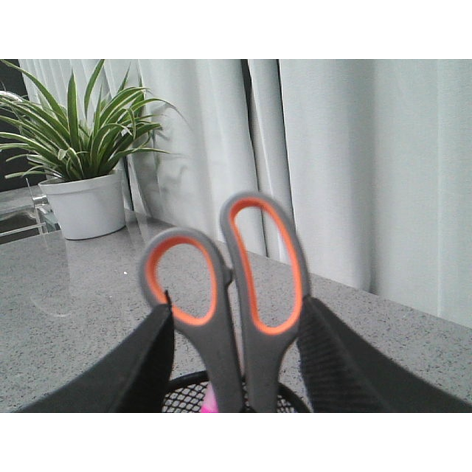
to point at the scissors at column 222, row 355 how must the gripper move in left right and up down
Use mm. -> left by 6 millimeters / down by 7 millimeters
